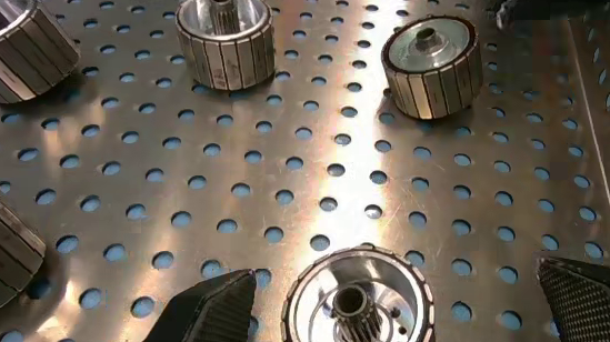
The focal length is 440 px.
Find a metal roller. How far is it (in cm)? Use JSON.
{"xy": [225, 26], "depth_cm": 15.9}
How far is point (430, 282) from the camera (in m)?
0.13
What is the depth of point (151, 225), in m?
0.14
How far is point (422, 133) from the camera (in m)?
0.16
